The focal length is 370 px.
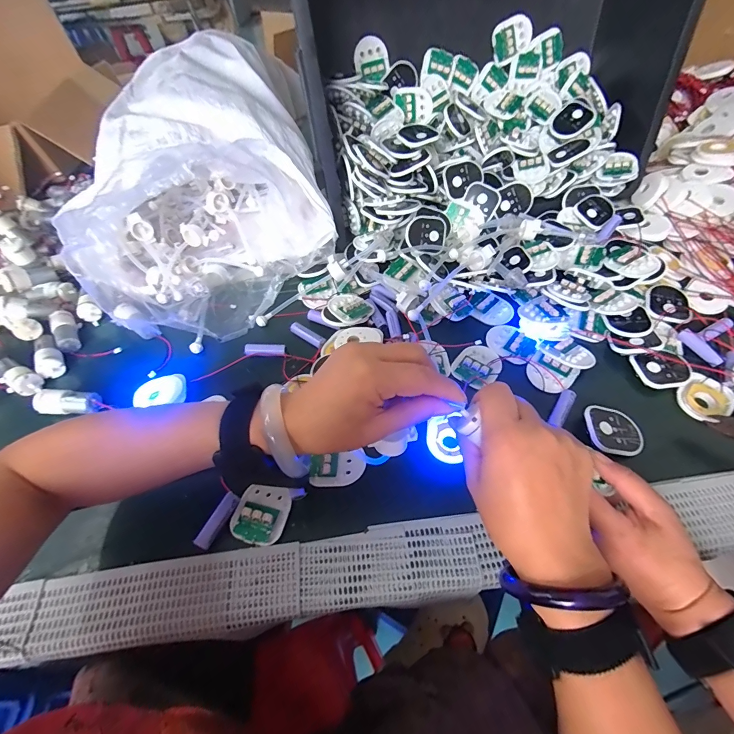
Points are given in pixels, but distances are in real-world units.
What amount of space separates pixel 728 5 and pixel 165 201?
0.98 m

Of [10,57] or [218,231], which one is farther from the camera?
[10,57]

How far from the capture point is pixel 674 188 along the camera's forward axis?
51.3 centimetres

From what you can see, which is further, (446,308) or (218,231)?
(218,231)

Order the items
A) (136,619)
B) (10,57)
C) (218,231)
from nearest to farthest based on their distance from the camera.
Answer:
(136,619)
(218,231)
(10,57)

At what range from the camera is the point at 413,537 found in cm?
32.5

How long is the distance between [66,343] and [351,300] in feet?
1.21

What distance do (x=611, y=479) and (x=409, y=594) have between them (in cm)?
18.7

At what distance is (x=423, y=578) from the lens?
304mm

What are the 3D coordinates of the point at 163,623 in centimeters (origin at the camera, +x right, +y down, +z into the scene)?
(-16.3, 20.6, 29.4)

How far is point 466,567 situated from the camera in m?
0.31

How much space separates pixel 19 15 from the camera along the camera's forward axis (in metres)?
0.72

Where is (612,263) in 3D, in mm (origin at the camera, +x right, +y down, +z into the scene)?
(319, -135, 476)

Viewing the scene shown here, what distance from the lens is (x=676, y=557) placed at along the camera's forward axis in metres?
0.26

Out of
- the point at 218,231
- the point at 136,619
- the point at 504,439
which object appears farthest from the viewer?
the point at 218,231

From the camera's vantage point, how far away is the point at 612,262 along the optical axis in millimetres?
475

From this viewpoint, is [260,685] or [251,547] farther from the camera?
[260,685]

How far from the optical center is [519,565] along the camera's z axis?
0.716ft

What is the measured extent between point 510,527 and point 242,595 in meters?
0.23

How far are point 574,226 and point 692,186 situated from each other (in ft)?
0.53

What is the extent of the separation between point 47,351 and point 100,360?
0.06 meters

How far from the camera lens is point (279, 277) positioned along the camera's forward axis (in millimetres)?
485

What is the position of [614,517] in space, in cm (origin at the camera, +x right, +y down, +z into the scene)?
(17.7, 10.7, 26.2)
